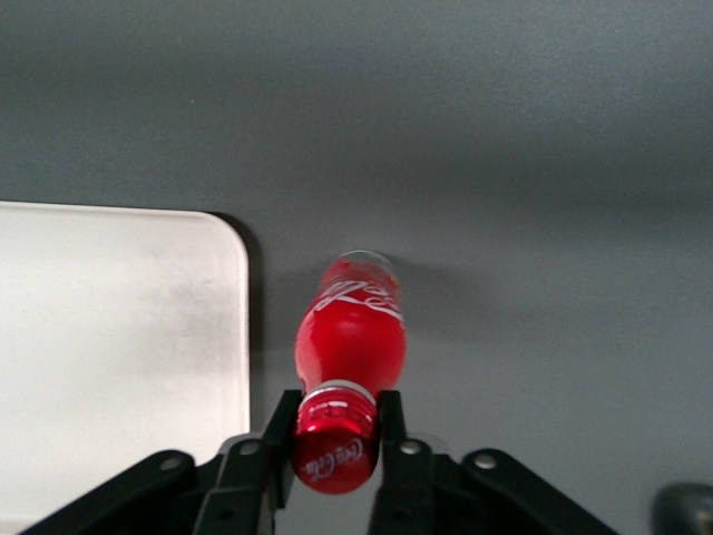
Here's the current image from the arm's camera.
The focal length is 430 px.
Check whether the distance from the camera to the spot at (441, 42) is below 20 inches. Reply YES or NO.
YES
what's the real distance the spot at (441, 42) to the spot at (638, 333)
Tell me briefly.
Around 9 inches.
If you stretched a string from the spot at (445, 115) straight to the spot at (664, 28), how long would it be? Tell me briefly.
I get 6 inches.
Work out how far the spot at (638, 333) is from the camera's viewpoint. Tell me briefly.
12 inches.
Could you check if the spot at (238, 315) is closer to the camera than 8 inches? Reply YES or NO.
NO
Depth reading at the spot at (284, 212)? Tell me briefly.
11 inches or so.
Estimate how far the spot at (52, 18) lies from the spot at (238, 315) in the physical scene. Tell me briefly.
roughly 8 inches
Estimate how far from the lens the spot at (664, 28) is. Tell me briefly.
The camera is 10 inches from the spot at (664, 28).
